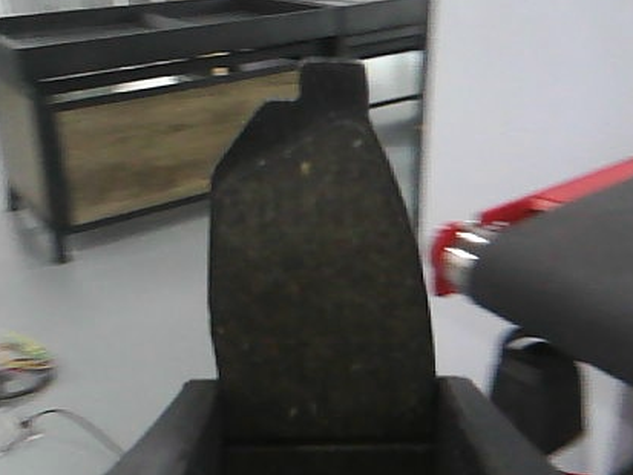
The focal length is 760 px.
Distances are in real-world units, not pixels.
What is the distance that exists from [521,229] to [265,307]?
30.47 inches

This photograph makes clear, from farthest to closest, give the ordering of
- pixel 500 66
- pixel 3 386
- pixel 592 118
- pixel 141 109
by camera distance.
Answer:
pixel 141 109 → pixel 3 386 → pixel 500 66 → pixel 592 118

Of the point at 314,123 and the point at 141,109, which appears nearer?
the point at 314,123

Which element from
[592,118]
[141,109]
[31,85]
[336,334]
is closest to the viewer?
[336,334]

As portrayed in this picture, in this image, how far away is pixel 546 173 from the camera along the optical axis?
1.377 meters

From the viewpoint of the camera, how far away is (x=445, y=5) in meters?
1.487

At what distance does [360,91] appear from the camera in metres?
0.118

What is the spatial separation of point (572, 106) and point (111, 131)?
1.805 meters

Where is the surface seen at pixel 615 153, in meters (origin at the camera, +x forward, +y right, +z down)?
(1.244, 0.491, -0.137)

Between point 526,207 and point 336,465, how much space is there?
88.0 centimetres

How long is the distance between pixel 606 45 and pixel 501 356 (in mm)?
570

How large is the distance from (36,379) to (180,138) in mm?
1121

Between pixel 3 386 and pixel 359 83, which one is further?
pixel 3 386

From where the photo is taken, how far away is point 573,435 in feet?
3.058

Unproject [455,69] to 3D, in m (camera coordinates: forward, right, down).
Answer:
(1.506, 0.277, -0.334)

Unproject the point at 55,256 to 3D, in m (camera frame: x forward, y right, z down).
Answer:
(2.740, -0.936, 0.069)

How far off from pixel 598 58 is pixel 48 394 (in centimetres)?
157.0

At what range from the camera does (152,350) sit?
7.186 feet

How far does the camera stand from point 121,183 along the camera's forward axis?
9.064ft

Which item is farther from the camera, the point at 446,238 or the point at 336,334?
the point at 446,238

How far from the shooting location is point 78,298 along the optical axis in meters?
2.490

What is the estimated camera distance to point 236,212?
114 millimetres

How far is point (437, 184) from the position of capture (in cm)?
164.1
